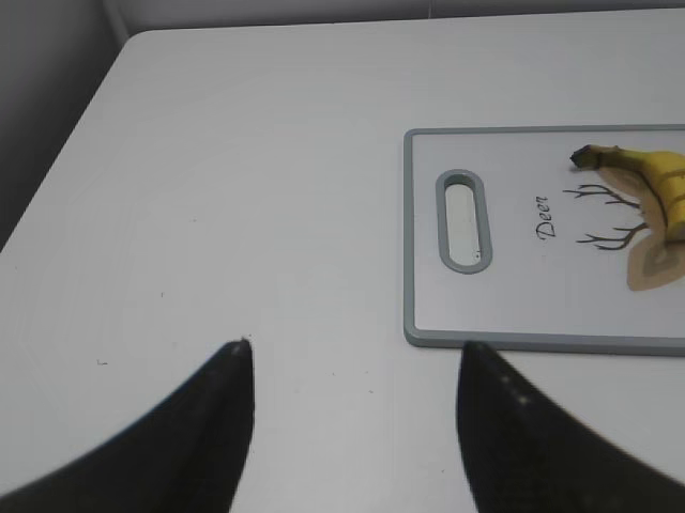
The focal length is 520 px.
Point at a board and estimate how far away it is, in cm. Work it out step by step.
Pixel: (543, 285)
Edges: (405, 239), (651, 239)
Size in the image = 651 − 405 = 246 px
Real size ≈ 18.5 cm
Depth = focal length × real size ÷ size in the image = 520 × 18.5 ÷ 246 = 39.1 cm
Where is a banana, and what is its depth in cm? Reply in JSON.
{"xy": [661, 168], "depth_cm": 41.5}
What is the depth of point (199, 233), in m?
0.45
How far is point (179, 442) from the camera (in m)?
0.08
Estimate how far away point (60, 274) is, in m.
0.43
